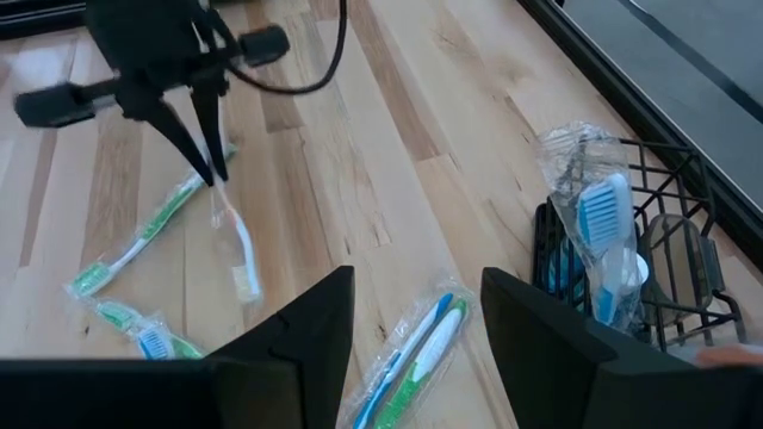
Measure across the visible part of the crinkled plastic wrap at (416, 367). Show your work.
Actual size: about 4.5 cm
Opposite edges: (384, 345), (436, 381)
Size in the image = sqrt((436 - 384)^2 + (381 - 345)^2) = 63 px
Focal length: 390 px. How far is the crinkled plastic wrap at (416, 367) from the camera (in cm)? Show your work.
Distance from the camera = focal length * actual size / size in the image = 390 * 4.5 / 63 = 27.9 cm
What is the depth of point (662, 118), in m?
0.37
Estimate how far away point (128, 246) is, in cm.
33.8
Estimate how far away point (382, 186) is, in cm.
36.5
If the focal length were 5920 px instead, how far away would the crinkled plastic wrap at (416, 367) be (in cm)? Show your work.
Distance from the camera = focal length * actual size / size in the image = 5920 * 4.5 / 63 = 422.9 cm
